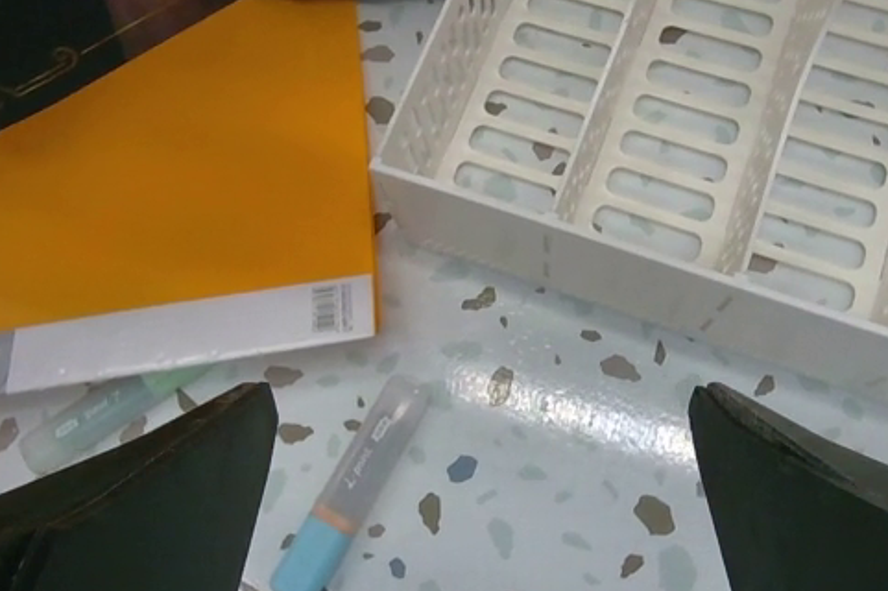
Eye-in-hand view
1. Which side of the green marker at (111,403), left or right, should a spoon go if it must sit between the green marker at (111,403) and the blue-capped marker at (346,503) in the picture?
Right
2. After a horizontal flip of the picture, would the blue-capped marker at (346,503) sit further to the left or right than the green marker at (111,403)?
Left
